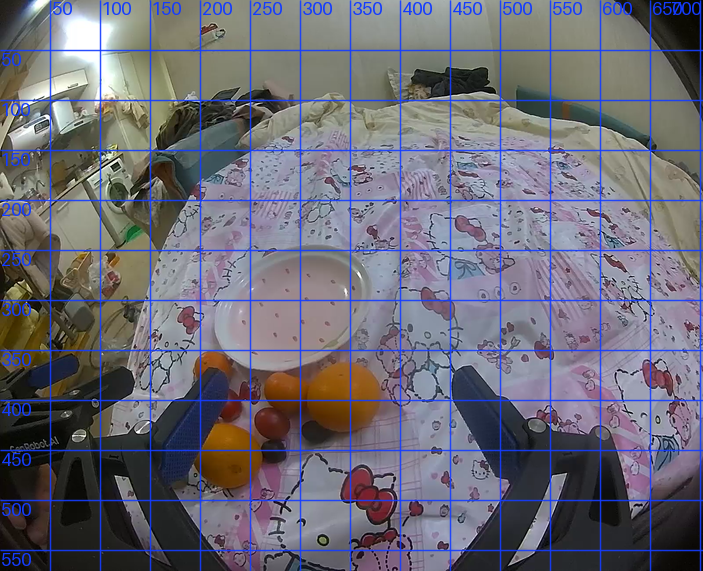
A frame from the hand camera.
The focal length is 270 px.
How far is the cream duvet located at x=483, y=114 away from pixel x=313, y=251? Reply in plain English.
46.3 inches or so.

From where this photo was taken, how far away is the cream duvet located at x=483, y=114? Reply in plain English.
About 36.5 inches.

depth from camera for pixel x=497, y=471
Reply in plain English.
Its depth is about 2.4 inches.

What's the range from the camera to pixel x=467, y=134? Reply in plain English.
30.0 inches from the camera.

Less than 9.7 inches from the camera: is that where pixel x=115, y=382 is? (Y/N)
Y

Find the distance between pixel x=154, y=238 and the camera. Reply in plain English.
32.2 inches, roughly.

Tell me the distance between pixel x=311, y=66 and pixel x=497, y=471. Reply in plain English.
About 69.5 inches, straight-line.

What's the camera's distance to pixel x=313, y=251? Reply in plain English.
Estimated at 15.1 inches.

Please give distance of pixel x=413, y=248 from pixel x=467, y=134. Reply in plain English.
29.1 inches

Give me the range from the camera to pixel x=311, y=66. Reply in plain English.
About 45.4 inches from the camera.

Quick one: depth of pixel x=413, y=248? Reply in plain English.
Approximately 13.7 inches.

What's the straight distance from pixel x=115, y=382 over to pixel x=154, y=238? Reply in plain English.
Roughly 36.8 inches in a straight line.

